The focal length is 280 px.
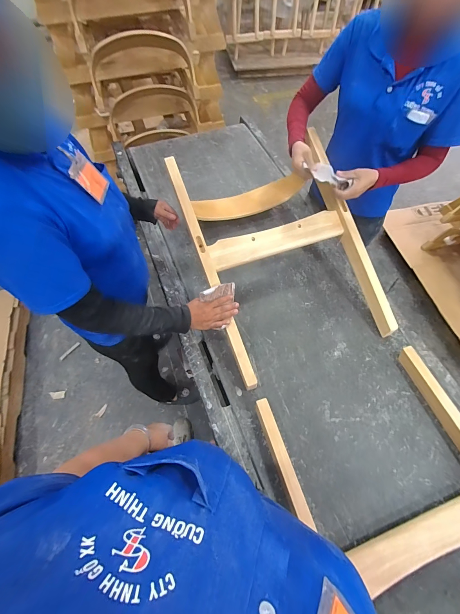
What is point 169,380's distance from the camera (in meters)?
1.521

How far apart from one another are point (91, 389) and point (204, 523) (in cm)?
146.5

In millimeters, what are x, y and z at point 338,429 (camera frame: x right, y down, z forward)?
(297, 336, 757)

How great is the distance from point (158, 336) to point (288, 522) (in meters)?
1.368

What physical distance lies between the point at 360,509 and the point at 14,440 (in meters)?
1.489

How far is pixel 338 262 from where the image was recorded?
1.026 meters

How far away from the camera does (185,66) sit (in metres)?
1.468

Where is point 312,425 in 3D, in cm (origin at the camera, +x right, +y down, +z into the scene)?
(22.7, 32.8, 76.3)

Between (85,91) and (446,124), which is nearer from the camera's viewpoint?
(446,124)

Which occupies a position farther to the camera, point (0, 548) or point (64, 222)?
point (64, 222)

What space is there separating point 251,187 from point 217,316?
71.6cm

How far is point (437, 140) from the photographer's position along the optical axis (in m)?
0.783

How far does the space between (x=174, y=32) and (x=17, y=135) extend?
5.905 feet

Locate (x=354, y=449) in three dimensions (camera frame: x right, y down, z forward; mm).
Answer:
(329, 377, 734)

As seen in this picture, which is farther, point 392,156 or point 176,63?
point 176,63

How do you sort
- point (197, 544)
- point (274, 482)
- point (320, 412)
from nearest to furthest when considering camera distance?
point (197, 544), point (274, 482), point (320, 412)

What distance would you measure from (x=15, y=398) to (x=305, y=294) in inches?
58.61

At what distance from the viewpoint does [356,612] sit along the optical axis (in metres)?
0.232

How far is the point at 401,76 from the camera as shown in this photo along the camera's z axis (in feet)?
2.394

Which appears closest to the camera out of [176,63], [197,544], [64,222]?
[197,544]

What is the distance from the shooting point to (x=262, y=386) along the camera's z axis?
0.808 meters

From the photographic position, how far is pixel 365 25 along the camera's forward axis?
2.416 feet

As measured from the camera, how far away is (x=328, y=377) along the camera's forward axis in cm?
82.8
